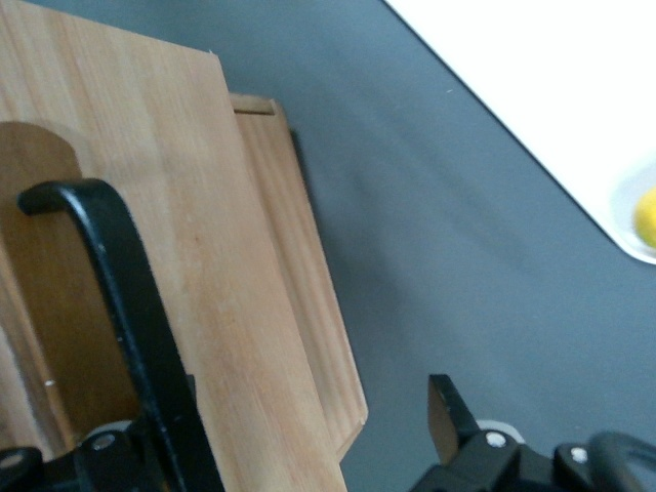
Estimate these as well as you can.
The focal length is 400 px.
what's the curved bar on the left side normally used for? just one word pulling
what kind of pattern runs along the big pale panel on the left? it has streaky wood grain running along it.
distance camera point [442, 275]
Give it in inches. Tell me briefly. It's 14.0 inches away.
What's the camera depth reading for the handle at [128, 308] (inches)? Tell me briefly. Its depth is about 4.1 inches.
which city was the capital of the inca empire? cusco, in modern peru
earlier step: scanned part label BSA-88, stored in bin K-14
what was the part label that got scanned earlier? the scanned part label was BSA-88.
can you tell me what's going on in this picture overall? a light wooden piece with a black handle fills the left side, sitting over a plain blue-grey surface. part of a white item with something yellow on it shows at the right. black gripper parts poke in along the bottom edge.
